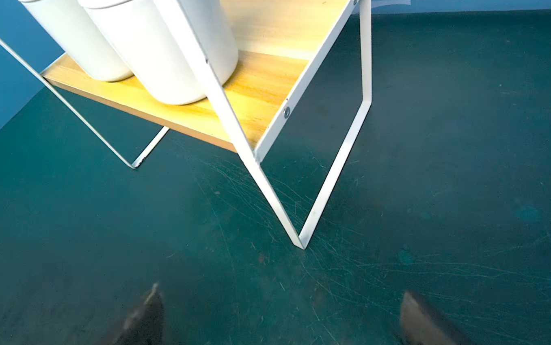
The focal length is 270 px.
Q1. Find the distance between the spot at pixel (247, 287) and the camera.
1) 55.5 cm 2) 208.8 cm 3) 107.6 cm 4) 28.6 cm
A1. 4

Q2. What depth does the camera see the spot at pixel (474, 297) at?
1) 23.5 cm 2) 46.8 cm
A2. 1

Q3. Looking at this photo, what's the depth of the spot at pixel (156, 162)?
1) 19.0 cm 2) 41.5 cm
A3. 2

Q4. How far off is the spot at pixel (286, 260) from whoever took this picture?
1) 9.7 cm 2) 20.1 cm 3) 13.9 cm 4) 29.0 cm
A4. 4

Q5. Given the spot at pixel (379, 169) and the spot at pixel (84, 184), return the one farther from the camera.
1) the spot at pixel (84, 184) 2) the spot at pixel (379, 169)
A5. 1

Q6. Estimate depth: the spot at pixel (411, 190).
1) 45.0 cm 2) 29.5 cm
A6. 2

